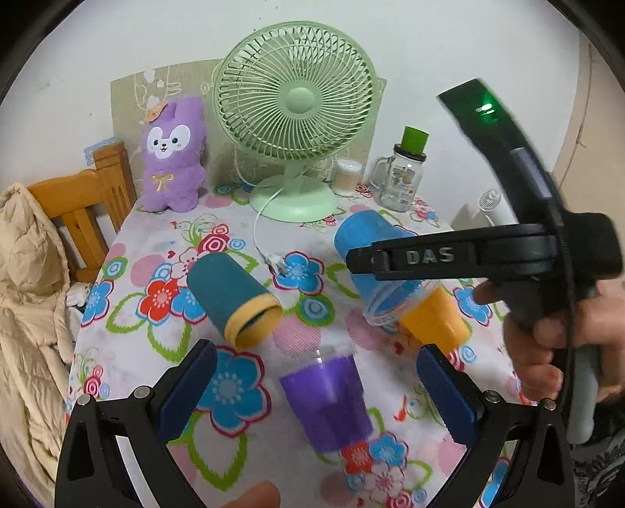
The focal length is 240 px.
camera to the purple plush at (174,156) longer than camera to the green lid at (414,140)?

No

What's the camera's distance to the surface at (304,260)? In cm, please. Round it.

Around 35 centimeters

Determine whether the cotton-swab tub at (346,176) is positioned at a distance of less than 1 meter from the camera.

Yes

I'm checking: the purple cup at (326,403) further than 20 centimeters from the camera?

No

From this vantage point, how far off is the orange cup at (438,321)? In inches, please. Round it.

Around 9 inches

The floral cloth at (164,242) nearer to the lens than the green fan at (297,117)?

No

